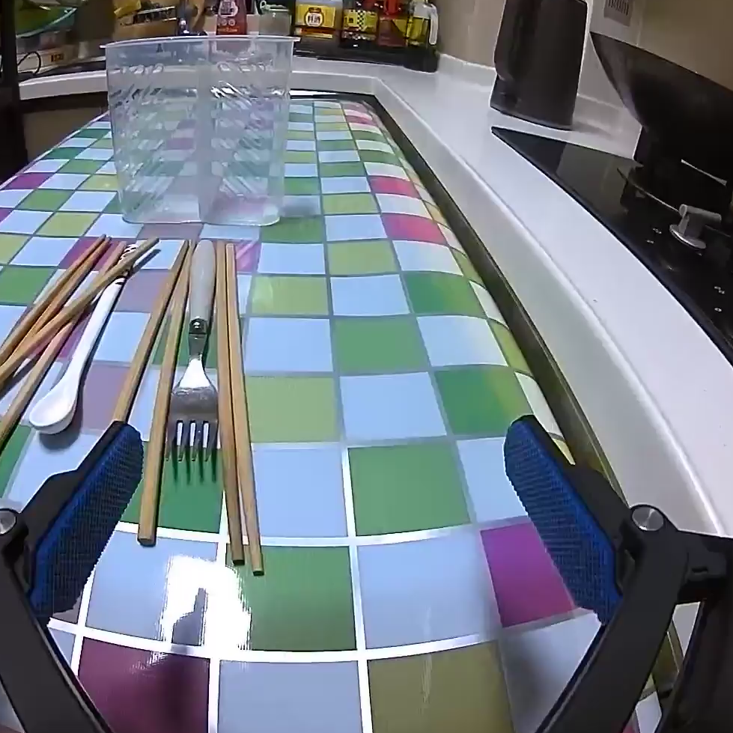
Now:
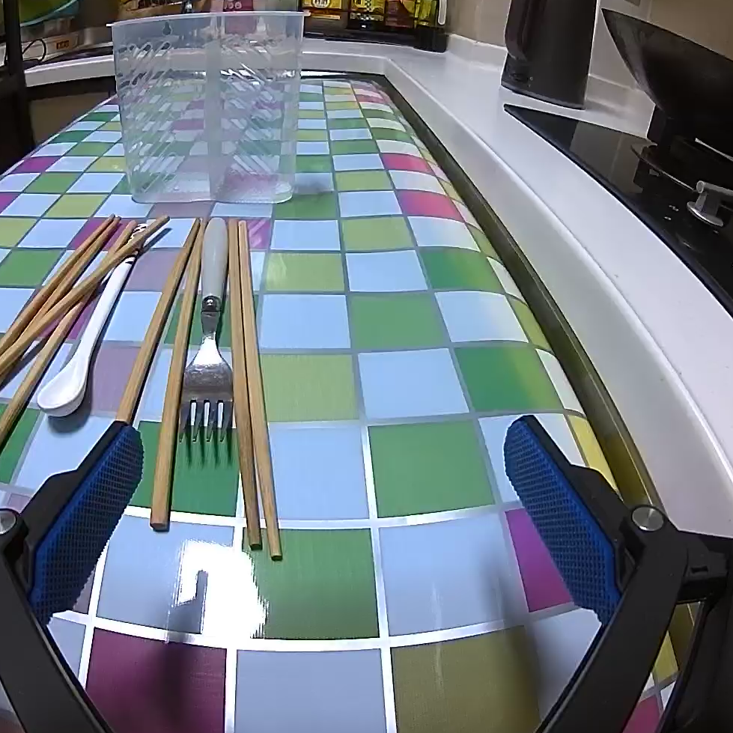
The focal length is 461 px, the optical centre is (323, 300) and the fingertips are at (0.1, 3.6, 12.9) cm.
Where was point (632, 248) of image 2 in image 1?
[613, 272]
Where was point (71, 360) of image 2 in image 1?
[62, 378]
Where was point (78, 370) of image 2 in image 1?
[68, 389]
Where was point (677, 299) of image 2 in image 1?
[656, 323]
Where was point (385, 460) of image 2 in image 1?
[365, 480]
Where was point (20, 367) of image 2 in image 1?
[12, 384]
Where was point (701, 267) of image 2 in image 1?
[682, 291]
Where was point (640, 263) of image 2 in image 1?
[620, 288]
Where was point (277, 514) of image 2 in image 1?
[259, 531]
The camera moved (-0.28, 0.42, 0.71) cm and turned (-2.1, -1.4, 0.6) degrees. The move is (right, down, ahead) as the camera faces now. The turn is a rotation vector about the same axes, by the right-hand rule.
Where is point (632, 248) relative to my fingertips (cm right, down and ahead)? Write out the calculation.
In image 1: (613, 272)
Lens distortion: too large to triangulate
Depth ~ 24.3 cm
Right of the camera ~ 19.6 cm
Down from the camera ~ -3.3 cm
From the fingertips = (right, down, depth) - fingertips = (19.6, -3.3, 24.3) - (0.1, 3.6, 12.9) = (19.5, -6.9, 11.4) cm
Between the fingers? no
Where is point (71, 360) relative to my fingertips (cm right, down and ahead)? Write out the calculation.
In image 1: (62, 378)
Lens distortion: too large to triangulate
Depth ~ 20.7 cm
Right of the camera ~ -12.7 cm
Down from the camera ~ 3.0 cm
From the fingertips = (right, down, depth) - fingertips = (-12.7, 3.0, 20.7) - (0.1, 3.6, 12.9) = (-12.8, -0.6, 7.8) cm
Between the fingers? no
